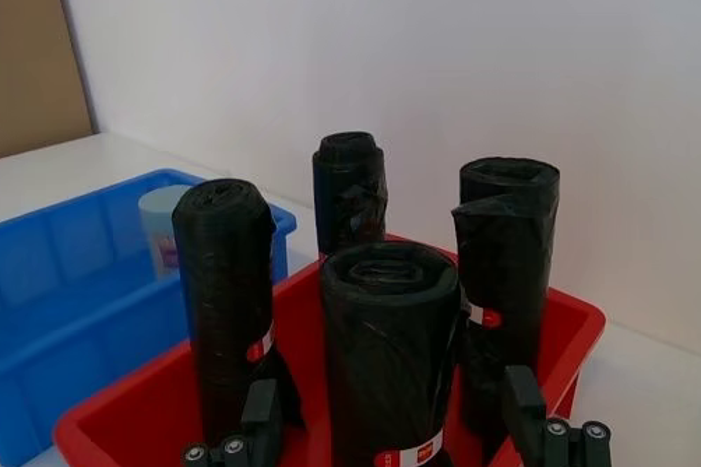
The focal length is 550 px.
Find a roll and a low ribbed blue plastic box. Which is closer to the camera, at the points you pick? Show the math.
Roll: pixel (391, 295), depth ≈ 17.5 cm
Low ribbed blue plastic box: pixel (50, 302), depth ≈ 43.6 cm
Comparison: 17.5 < 43.6
Closer: roll
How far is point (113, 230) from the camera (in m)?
0.478
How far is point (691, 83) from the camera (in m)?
0.329
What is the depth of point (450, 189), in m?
0.476
